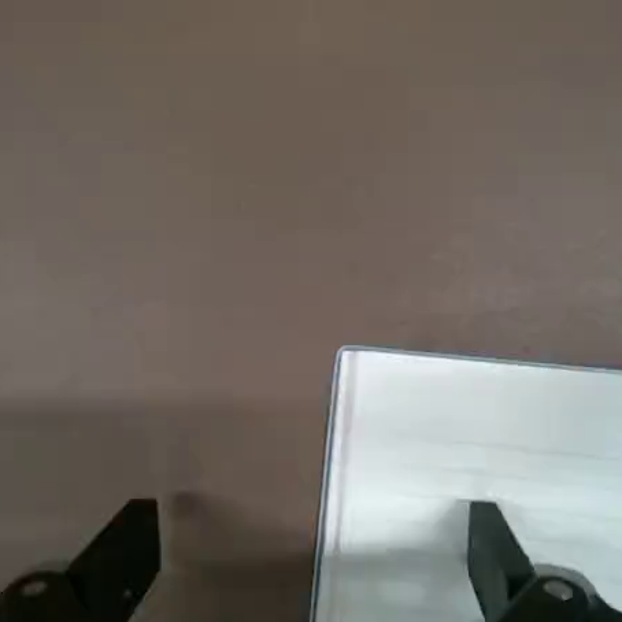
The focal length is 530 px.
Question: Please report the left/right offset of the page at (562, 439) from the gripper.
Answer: right: 0.069 metres

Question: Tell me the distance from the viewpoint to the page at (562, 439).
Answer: 0.148 metres

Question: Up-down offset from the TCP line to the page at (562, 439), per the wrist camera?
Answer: up: 0.023 metres

